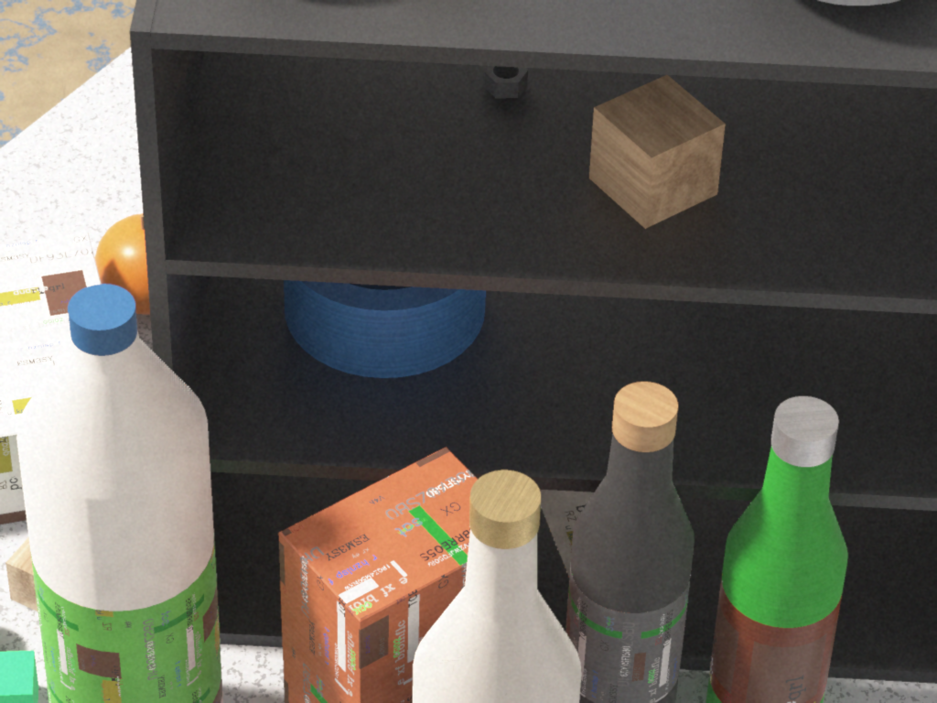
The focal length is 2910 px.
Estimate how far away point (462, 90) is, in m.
1.458
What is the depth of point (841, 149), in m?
1.432
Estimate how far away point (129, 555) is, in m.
1.344
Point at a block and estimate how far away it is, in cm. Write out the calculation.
Position in the image: (656, 151)
Endpoints: (592, 181), (720, 120)
Apparent size = sqrt((720 - 592)^2 + (181 - 120)^2) = 142 px
Real size ≈ 7.2 cm
Distance from the camera = focal length * real size / apparent size = 2910 * 7.2 / 142 = 147.5 cm
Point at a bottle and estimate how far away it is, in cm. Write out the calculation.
Position in the image: (782, 571)
Endpoints: (725, 545), (846, 561)
Apparent size = sqrt((846 - 725)^2 + (561 - 545)^2) = 122 px
Real size ≈ 5.9 cm
Distance from the camera = focal length * real size / apparent size = 2910 * 5.9 / 122 = 140.7 cm
